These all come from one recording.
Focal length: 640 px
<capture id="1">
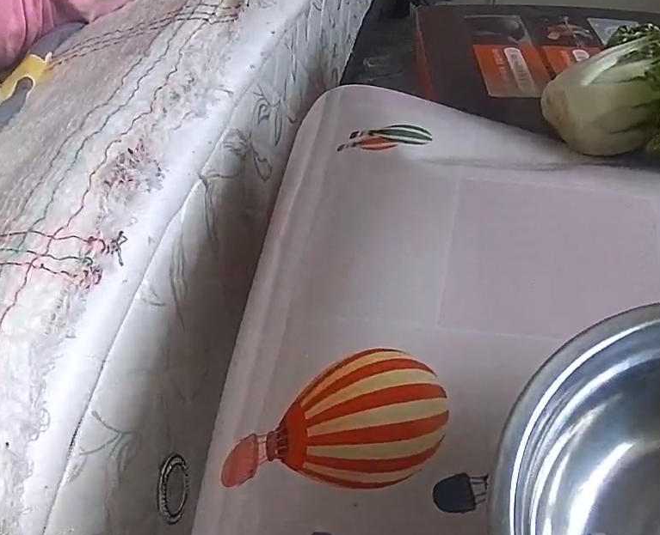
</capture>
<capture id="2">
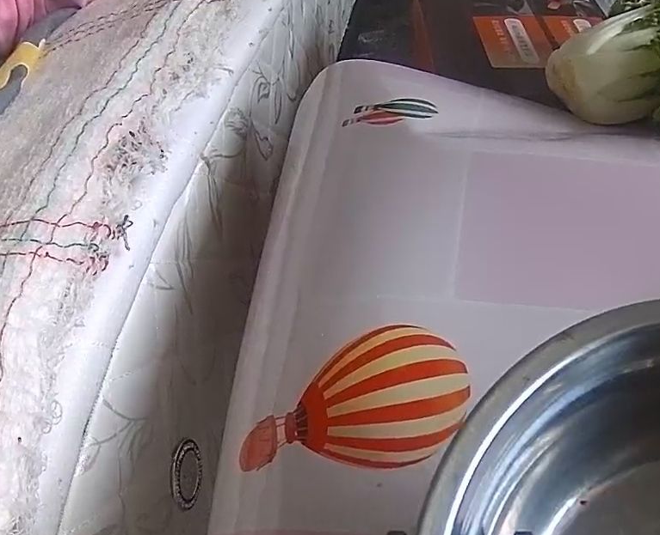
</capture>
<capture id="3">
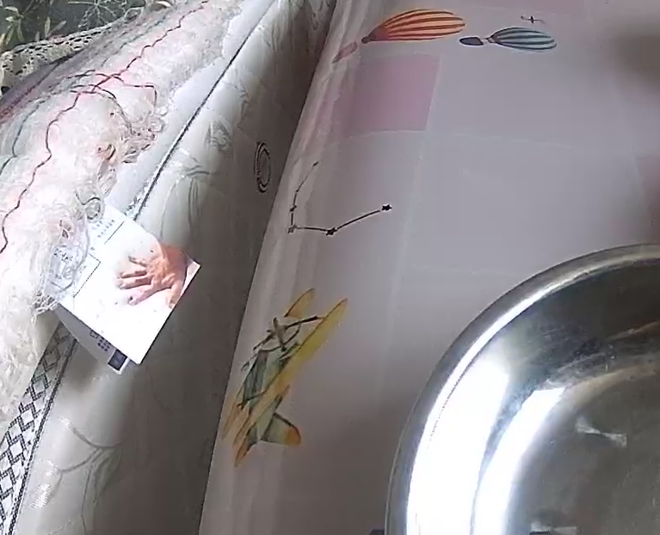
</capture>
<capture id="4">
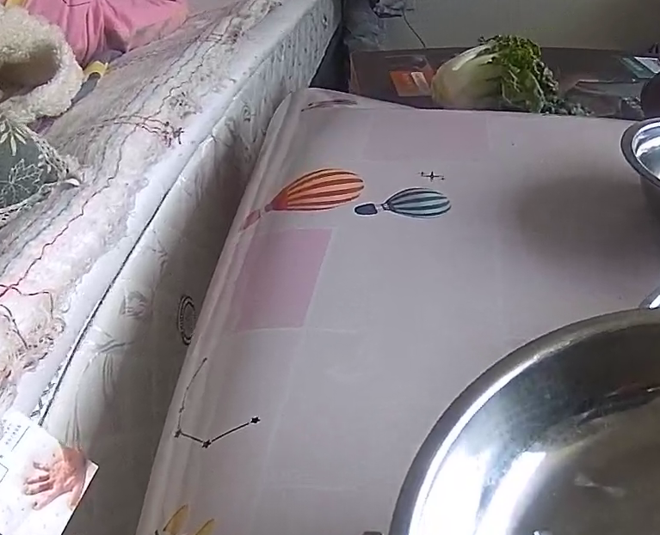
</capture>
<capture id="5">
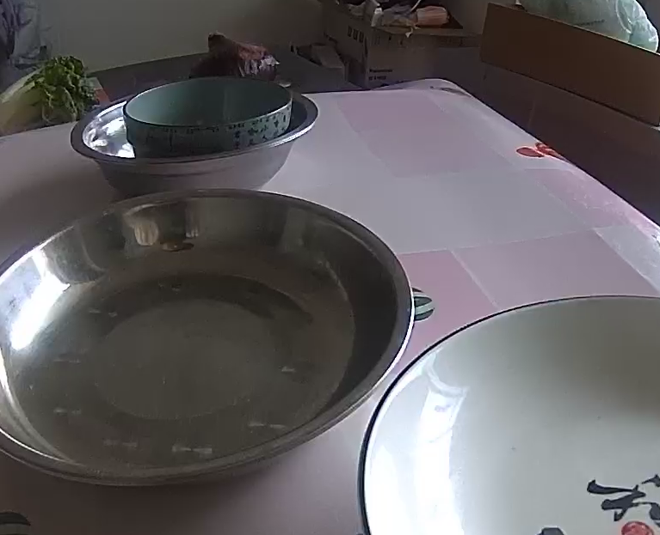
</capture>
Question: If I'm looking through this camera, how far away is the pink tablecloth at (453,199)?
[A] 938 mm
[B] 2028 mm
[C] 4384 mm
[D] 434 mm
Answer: D

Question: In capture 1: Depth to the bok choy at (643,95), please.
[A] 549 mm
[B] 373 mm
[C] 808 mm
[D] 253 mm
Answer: B

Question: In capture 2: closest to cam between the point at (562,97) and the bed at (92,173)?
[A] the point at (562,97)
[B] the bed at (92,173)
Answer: B

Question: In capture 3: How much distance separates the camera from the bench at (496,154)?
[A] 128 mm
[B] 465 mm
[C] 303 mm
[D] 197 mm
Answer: C

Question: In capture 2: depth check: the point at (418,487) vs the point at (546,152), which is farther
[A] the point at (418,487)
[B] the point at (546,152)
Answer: B

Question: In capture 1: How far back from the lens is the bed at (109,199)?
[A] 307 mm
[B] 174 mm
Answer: A

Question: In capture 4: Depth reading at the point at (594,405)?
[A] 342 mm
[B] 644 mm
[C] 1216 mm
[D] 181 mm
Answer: D

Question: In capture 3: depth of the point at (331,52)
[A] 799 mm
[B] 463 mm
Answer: B

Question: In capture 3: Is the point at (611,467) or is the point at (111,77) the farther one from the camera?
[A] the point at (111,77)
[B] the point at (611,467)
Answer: A

